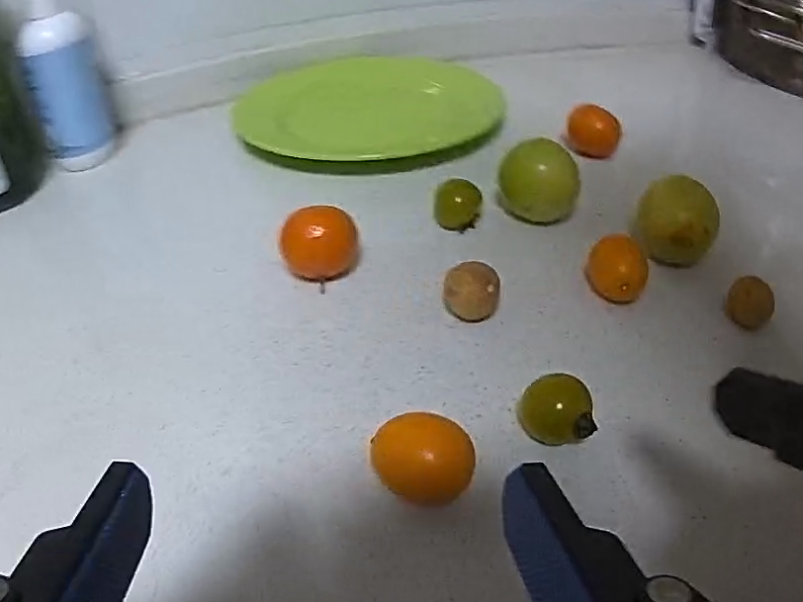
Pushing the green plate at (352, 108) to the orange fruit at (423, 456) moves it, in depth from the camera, closer
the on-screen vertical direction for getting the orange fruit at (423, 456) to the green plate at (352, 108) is up
